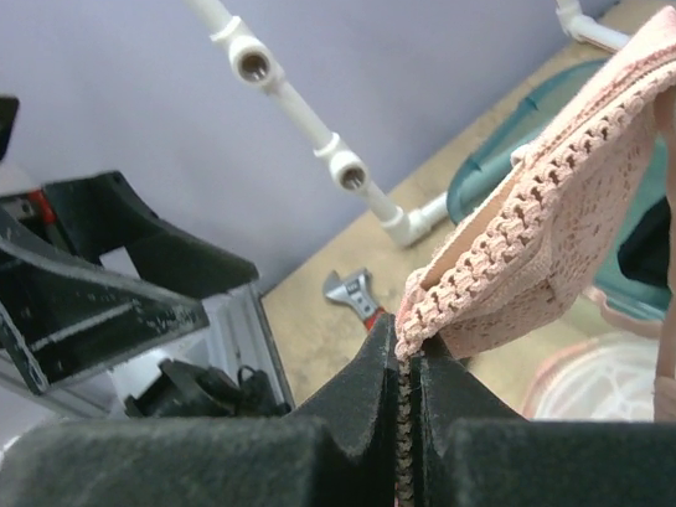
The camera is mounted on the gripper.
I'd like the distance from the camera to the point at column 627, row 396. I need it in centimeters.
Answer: 38.1 cm
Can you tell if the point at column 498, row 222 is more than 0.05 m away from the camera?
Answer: yes
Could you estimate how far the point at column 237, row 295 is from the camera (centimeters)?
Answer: 85.2 cm
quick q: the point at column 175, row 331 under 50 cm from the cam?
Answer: yes
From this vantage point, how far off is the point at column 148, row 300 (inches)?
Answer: 10.6 in
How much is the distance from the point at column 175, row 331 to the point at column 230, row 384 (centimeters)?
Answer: 28.7 cm
